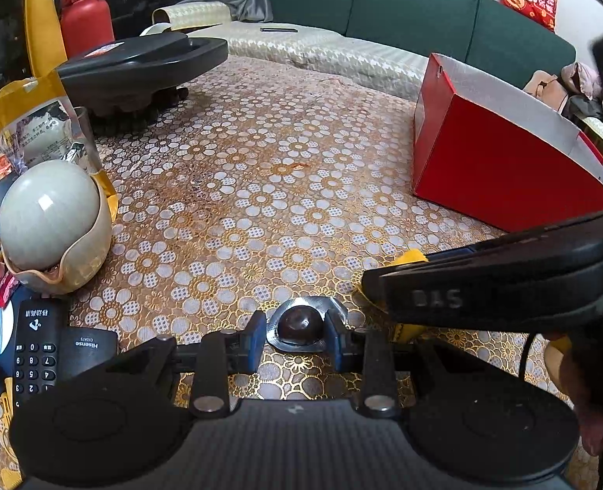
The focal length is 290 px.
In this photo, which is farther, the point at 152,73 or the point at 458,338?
the point at 152,73

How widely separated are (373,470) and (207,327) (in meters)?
0.142

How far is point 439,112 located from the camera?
0.704ft

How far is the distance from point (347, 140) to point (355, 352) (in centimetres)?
26.5

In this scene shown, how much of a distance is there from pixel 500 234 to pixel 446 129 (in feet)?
0.407

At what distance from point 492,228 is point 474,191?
49mm

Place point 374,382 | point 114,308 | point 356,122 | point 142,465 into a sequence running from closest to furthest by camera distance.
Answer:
point 142,465
point 374,382
point 114,308
point 356,122

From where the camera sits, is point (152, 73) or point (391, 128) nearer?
point (152, 73)

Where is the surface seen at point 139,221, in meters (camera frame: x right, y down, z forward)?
(-0.131, -0.020, 0.211)

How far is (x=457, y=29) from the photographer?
0.992 m

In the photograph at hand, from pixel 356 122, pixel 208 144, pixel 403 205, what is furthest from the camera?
pixel 356 122

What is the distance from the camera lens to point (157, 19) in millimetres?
931

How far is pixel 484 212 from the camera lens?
23.8 cm

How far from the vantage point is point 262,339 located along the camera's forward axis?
0.129 m

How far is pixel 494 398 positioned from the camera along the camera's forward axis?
52 millimetres

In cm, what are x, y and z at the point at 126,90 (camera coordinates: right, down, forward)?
(-18.4, -16.5, 23.6)

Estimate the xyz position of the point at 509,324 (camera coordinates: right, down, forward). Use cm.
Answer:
(5.8, 2.2, 6.3)

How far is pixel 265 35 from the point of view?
3.214ft

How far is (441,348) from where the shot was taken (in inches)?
3.42

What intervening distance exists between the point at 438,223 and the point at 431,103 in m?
0.129

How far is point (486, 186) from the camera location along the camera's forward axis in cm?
21.8

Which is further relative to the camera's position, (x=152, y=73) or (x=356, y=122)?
(x=356, y=122)

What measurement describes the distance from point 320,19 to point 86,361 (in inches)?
66.21
